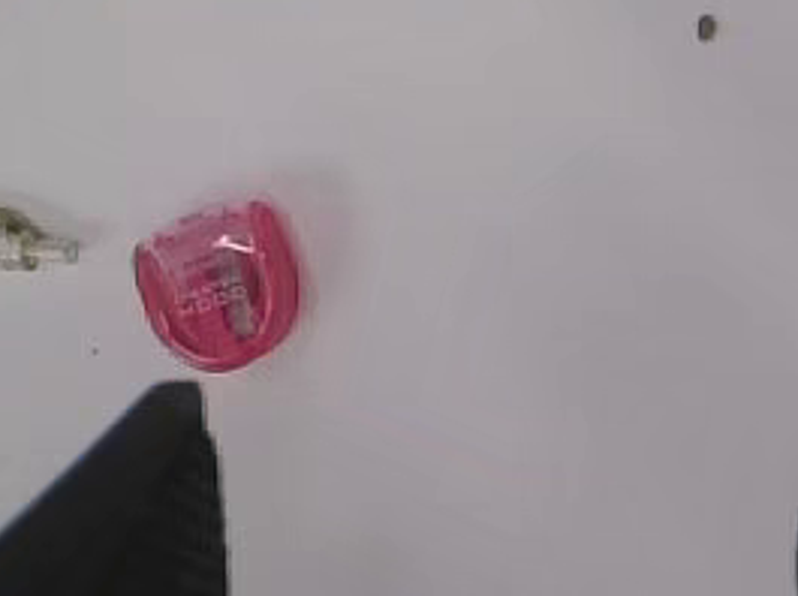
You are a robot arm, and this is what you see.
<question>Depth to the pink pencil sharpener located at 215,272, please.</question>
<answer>37 centimeters.</answer>
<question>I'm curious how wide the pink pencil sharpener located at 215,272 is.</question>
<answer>The pink pencil sharpener located at 215,272: about 4 centimeters.</answer>
